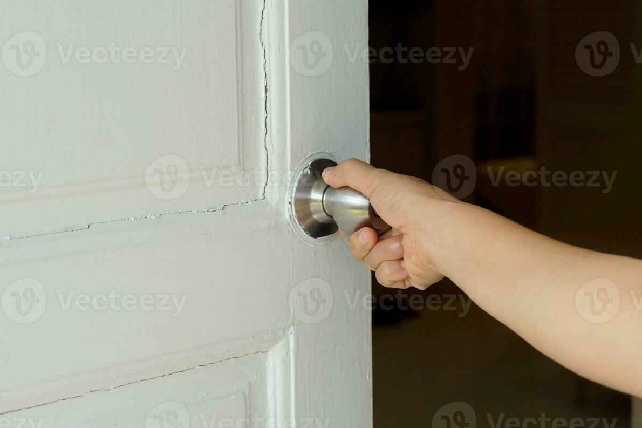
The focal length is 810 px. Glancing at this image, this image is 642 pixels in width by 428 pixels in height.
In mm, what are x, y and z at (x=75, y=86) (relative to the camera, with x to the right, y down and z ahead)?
(-222, -116, 736)

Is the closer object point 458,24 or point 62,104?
point 62,104

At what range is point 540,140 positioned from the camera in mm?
4124

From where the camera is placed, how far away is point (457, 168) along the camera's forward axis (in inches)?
192

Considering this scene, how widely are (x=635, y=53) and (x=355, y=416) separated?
3.12m

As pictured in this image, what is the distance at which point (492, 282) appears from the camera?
2.48 ft

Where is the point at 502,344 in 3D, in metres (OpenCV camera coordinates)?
(0.84, 0.60, 3.71)

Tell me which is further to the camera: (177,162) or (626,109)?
(626,109)

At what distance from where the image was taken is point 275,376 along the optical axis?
923 millimetres

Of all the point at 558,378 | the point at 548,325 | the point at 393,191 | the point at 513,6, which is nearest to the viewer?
the point at 548,325

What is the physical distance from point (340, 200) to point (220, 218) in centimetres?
14

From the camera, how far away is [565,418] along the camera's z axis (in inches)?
123

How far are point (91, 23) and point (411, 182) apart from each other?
372 mm

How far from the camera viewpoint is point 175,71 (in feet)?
2.62

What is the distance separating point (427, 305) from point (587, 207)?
0.92m

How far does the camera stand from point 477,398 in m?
3.26

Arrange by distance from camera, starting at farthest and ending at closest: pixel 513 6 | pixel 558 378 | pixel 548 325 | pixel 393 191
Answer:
pixel 513 6, pixel 558 378, pixel 393 191, pixel 548 325

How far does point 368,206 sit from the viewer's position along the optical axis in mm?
879

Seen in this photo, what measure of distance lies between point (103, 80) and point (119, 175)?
0.30 ft

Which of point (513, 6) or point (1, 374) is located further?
point (513, 6)

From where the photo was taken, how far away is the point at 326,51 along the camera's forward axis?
919 mm

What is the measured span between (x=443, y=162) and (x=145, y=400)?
3.86m

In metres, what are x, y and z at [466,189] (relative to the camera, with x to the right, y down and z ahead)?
(0.74, -0.12, 4.09)
